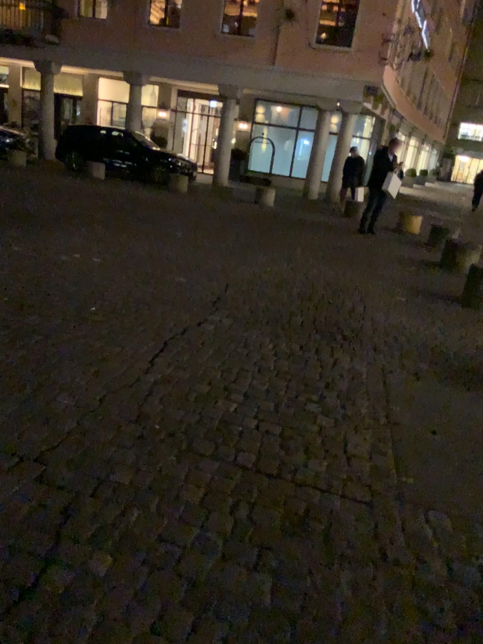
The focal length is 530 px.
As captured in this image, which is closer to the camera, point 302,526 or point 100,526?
point 100,526

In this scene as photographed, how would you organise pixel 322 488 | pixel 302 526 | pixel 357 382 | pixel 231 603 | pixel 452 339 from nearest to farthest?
1. pixel 231 603
2. pixel 302 526
3. pixel 322 488
4. pixel 357 382
5. pixel 452 339

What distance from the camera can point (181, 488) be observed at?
1.90 metres

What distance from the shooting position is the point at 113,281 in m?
4.28

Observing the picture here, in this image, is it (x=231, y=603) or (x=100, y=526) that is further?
(x=100, y=526)

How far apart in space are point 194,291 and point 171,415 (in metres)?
2.07

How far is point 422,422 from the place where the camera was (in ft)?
8.94

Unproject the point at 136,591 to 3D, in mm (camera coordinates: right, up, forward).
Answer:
(-286, -754, 1448)

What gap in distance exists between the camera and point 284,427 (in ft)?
8.02

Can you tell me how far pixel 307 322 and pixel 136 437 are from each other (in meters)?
2.14

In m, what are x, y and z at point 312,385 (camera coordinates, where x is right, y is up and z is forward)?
(0.40, -0.39, 2.95)

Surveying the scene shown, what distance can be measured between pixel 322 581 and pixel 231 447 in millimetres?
729

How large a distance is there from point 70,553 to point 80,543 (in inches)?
1.9

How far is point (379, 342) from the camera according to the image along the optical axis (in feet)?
12.7

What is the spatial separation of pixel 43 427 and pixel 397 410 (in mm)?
1770

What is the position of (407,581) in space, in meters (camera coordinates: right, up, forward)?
(0.52, -0.82, 1.64)

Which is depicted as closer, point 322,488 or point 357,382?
point 322,488

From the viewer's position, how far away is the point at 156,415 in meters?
2.37

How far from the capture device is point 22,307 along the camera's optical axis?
11.2 ft

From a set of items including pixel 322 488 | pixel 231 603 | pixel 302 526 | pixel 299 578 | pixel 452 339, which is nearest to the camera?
pixel 231 603

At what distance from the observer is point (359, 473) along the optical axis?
2182 millimetres

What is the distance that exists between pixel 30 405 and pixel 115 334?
3.21ft

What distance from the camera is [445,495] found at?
2123mm
